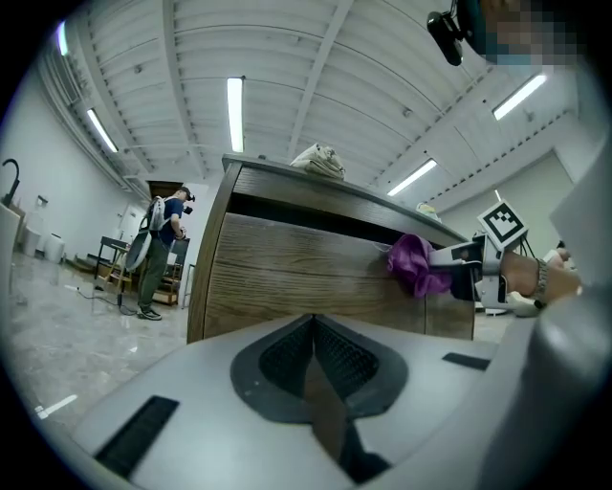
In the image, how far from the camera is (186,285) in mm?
1974

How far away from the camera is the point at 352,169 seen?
2673 millimetres

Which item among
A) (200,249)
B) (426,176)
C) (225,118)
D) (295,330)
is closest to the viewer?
(295,330)

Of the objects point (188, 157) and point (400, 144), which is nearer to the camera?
point (400, 144)

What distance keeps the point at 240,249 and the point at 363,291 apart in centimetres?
17.2

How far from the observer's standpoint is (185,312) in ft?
5.150

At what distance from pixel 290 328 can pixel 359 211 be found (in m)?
0.201

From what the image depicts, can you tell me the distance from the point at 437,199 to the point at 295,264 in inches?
182.25

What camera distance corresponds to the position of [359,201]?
235 millimetres

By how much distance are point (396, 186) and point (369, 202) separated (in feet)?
9.786

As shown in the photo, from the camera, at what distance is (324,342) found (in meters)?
0.092

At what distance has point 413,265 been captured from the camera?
0.219m

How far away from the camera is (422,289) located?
0.707ft

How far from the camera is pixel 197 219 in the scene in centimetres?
253.0

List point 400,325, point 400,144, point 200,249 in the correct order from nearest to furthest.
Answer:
point 200,249
point 400,325
point 400,144

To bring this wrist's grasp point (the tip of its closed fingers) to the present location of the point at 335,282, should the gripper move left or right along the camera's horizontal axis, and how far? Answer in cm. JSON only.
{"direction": "right", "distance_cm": 2.7}

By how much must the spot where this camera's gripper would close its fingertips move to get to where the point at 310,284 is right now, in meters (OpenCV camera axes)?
(-0.005, -0.003, 0.061)

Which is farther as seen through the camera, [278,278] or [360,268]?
[360,268]

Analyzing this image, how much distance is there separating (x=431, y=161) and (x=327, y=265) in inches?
113.77

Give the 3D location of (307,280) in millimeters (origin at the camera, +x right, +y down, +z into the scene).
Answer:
(-1, 45, 171)

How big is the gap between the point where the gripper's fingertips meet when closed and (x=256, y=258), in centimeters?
9.0

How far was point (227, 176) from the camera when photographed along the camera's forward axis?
172 millimetres

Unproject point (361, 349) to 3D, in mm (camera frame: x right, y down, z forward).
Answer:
(28, 55, 62)

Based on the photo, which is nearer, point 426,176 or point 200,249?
point 200,249

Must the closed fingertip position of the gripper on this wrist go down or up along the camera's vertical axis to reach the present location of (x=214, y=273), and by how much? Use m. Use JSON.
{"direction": "up", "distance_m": 0.021}

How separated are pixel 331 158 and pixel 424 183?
12.467 ft

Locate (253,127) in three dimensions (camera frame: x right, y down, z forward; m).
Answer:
(-0.866, -1.851, 1.866)
